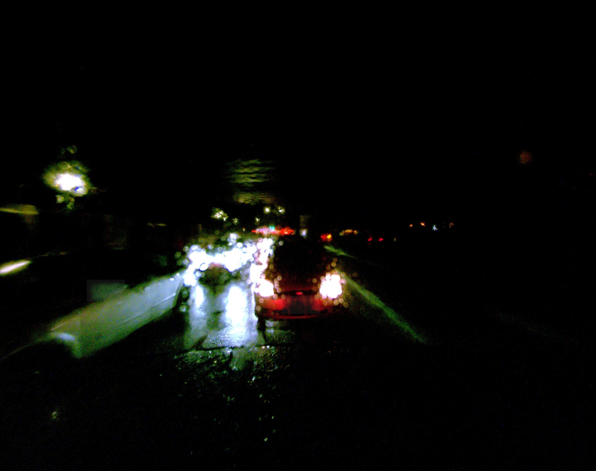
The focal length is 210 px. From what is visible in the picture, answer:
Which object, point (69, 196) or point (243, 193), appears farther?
point (243, 193)

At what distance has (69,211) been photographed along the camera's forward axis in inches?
189

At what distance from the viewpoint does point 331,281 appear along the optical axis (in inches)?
155

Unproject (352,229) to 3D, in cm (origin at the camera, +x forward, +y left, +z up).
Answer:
(7044, -1781, 268)

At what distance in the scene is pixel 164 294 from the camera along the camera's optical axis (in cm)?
371

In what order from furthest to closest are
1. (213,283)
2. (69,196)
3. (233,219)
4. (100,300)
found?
(233,219), (213,283), (69,196), (100,300)

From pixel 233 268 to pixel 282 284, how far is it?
5244 mm

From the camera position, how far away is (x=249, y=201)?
817 inches

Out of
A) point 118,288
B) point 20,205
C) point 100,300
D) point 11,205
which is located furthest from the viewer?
point 20,205

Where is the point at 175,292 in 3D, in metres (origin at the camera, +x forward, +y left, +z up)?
(4.05, 2.39, -1.06)

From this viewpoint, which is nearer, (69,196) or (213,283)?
(69,196)

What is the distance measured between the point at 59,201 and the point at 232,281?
16.6ft

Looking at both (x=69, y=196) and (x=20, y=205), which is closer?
(x=20, y=205)

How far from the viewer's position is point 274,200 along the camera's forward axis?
20.5m

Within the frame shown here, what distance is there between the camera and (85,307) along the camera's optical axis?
234cm

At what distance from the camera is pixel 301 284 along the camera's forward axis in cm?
382

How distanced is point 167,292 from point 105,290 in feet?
4.41

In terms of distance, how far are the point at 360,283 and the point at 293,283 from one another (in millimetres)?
3348

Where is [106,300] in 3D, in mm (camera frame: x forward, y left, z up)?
(2485, 2284, -738)

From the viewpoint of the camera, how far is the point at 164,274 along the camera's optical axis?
400 centimetres

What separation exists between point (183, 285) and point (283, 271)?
2.17 meters

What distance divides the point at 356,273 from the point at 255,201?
15127 mm

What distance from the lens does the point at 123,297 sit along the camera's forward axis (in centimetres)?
285
